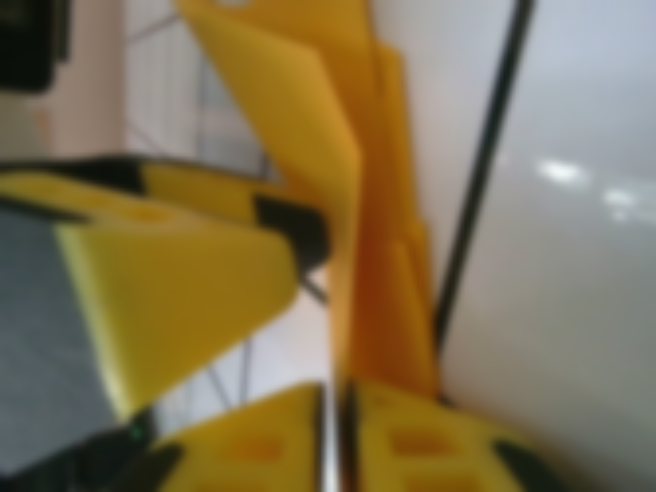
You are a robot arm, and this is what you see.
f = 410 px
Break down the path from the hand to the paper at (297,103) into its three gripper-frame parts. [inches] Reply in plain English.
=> 0.4 inches left, 2.4 inches up and 1.6 inches forward to get there.
